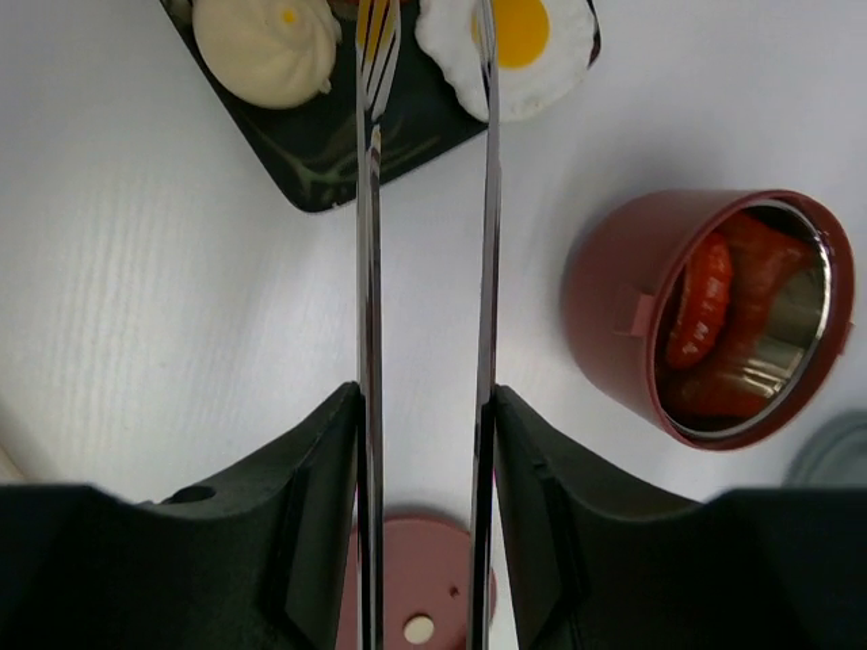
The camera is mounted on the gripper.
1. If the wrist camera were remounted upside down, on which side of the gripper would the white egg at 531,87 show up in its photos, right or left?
Left.
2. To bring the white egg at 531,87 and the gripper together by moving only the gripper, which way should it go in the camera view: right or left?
Right.
